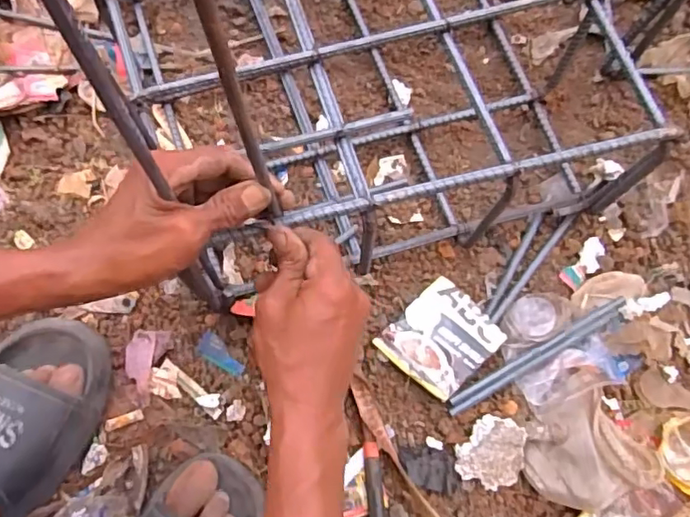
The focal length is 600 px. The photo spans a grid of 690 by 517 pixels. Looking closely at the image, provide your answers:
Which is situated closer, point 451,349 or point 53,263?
point 53,263

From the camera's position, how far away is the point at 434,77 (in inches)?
26.06

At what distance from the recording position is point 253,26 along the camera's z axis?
2.195 feet

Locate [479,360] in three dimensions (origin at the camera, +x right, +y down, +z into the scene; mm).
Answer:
(122, 93, 545)

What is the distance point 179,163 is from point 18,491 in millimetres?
311

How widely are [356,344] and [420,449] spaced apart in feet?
0.653

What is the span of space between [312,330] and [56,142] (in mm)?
419

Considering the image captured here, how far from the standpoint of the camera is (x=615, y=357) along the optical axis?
22.19 inches

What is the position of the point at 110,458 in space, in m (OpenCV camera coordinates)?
(-0.204, 0.174, 0.514)

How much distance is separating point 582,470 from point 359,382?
20.3 centimetres

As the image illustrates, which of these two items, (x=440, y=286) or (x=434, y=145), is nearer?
(x=440, y=286)

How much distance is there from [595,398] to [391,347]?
184 millimetres

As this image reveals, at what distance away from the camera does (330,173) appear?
24.08 inches

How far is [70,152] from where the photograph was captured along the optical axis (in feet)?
2.033

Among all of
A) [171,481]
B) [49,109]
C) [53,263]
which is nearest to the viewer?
[53,263]

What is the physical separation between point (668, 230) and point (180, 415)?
503 millimetres

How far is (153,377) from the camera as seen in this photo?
21.20 inches

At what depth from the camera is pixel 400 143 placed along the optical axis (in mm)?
622

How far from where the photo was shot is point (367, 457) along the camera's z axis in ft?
1.689

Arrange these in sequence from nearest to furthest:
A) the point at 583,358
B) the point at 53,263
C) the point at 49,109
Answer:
1. the point at 53,263
2. the point at 583,358
3. the point at 49,109

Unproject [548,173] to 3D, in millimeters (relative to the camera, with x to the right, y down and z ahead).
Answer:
(210, -88, 620)

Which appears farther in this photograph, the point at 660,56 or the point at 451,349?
the point at 660,56

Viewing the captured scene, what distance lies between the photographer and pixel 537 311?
0.570 m
